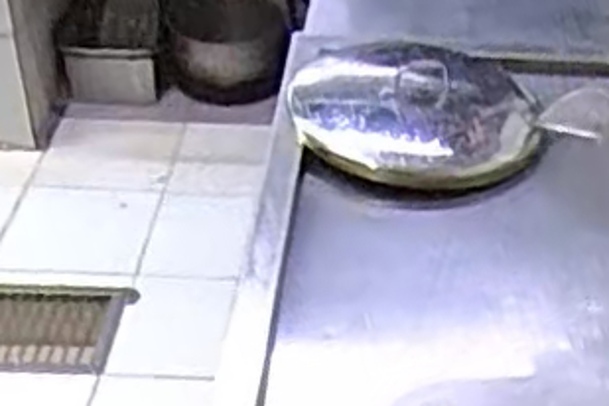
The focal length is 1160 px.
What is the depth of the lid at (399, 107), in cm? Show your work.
Edges: (286, 93), (544, 137)
Actual size ~ 31.1 cm
Size in pixels = sqrt((544 - 286)**2 + (137 - 93)**2) = 262 px
Distance = focal length * actual size / size in pixels = 1160 * 31.1 / 262 = 137.7 cm
